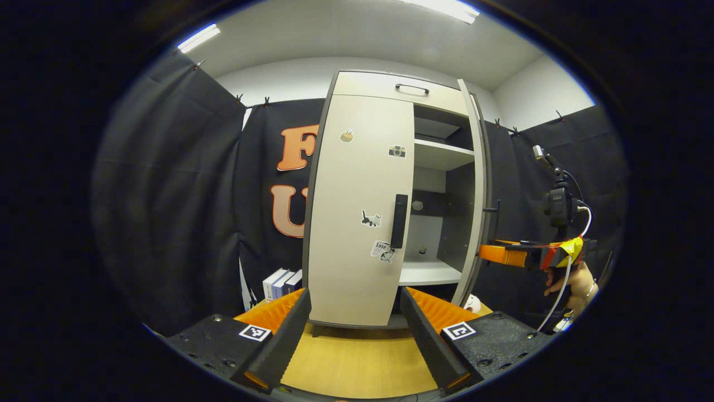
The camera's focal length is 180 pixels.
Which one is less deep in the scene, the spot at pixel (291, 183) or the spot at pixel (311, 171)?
the spot at pixel (311, 171)
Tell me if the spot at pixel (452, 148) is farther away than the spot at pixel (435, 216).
no
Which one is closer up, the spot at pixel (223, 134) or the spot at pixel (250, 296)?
the spot at pixel (223, 134)
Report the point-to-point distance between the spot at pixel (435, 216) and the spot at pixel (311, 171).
57.3 centimetres
